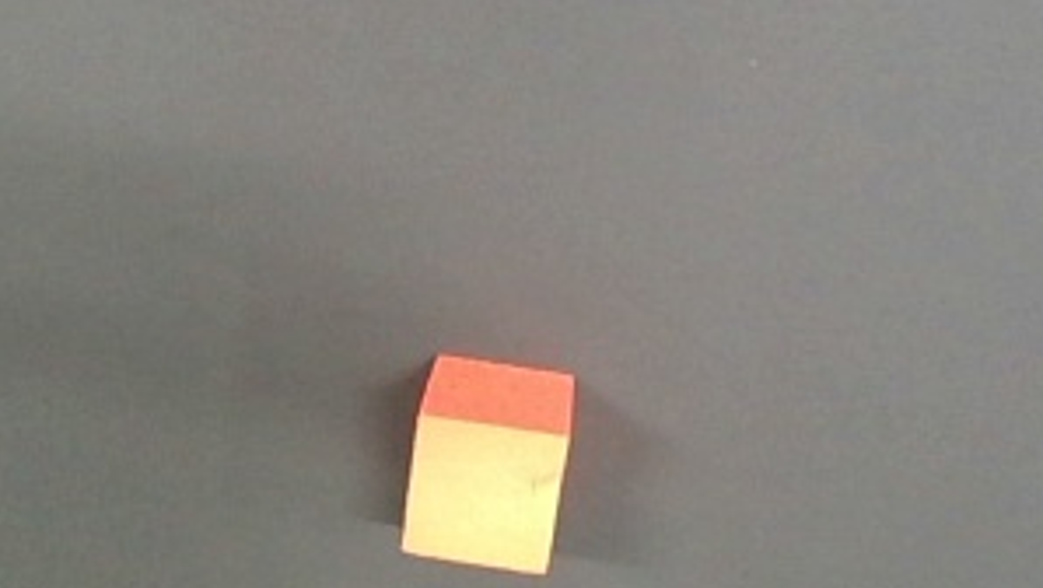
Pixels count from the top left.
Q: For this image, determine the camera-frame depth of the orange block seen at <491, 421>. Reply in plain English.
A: About 53.3 centimetres from the camera.
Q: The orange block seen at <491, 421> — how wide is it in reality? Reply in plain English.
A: It measures about 5.9 centimetres.
